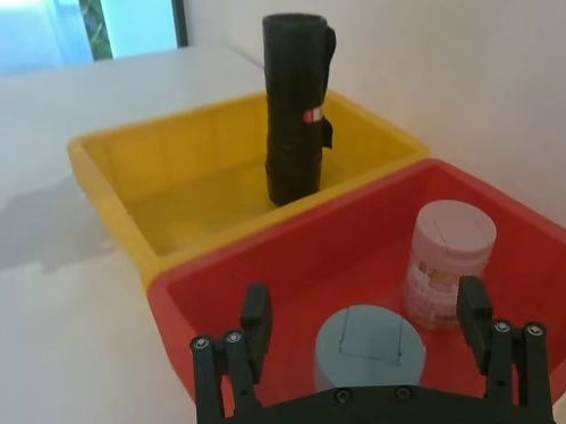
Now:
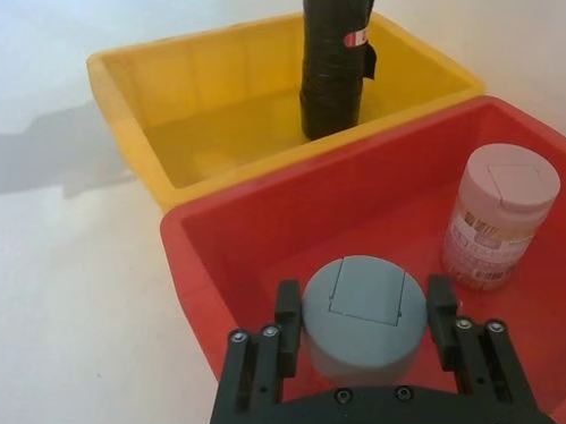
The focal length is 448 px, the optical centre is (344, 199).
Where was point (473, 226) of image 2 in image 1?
[426, 273]
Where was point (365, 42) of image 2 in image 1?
[322, 117]
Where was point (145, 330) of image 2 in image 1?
[130, 395]
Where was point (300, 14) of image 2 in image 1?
[262, 94]
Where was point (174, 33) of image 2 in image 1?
[142, 113]
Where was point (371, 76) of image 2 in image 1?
[329, 146]
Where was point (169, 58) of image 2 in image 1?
[144, 138]
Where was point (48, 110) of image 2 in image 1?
[22, 191]
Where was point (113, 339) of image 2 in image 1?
[99, 407]
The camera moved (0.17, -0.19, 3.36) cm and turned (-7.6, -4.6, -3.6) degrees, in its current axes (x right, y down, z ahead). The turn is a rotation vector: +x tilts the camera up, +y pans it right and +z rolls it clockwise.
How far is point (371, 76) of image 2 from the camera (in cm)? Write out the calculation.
Same point in image 1: (329, 146)
Lens distortion: small
With the camera's turn undone = (329, 146) rotated by (7.6, 4.6, 3.6) degrees = (370, 85)
Disparity in y = 85 − 76 = 9 px, too small to triangulate
Depth by eye ≈ 34.6 cm
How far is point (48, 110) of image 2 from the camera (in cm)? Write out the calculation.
Same point in image 1: (22, 191)
Lens distortion: small
With the camera's turn undone = (22, 191) rotated by (7.6, 4.6, 3.6) degrees = (73, 115)
Disparity in x = 73 − 48 = 25 px
Pixels from centre = 73 − 344 = -271 px
Depth = (focal length × move right − pixels from centre × move ahead) / disparity = (448 × 0.17 − (-271) × 3.36) / 25 = (76.16 − (-910.56)) / 25 = 986.72 / 25 = 39.5 cm
